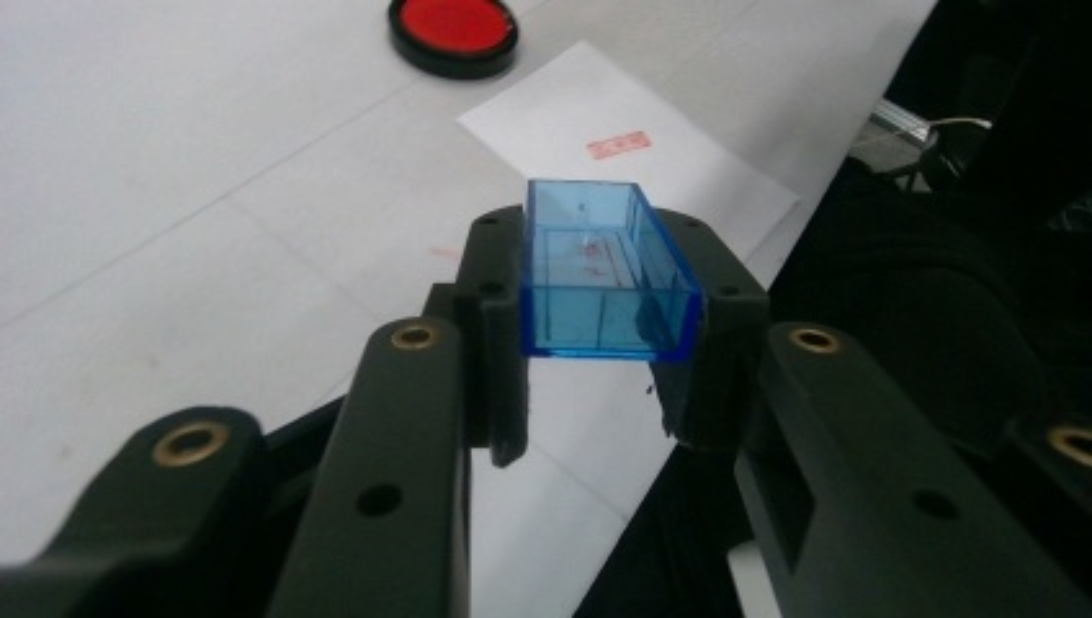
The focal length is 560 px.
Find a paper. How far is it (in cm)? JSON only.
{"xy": [578, 124], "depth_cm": 29.0}
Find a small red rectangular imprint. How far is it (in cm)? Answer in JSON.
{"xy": [603, 148], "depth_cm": 28.5}
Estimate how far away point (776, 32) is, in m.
0.38
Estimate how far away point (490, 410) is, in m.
0.09
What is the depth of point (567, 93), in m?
0.30
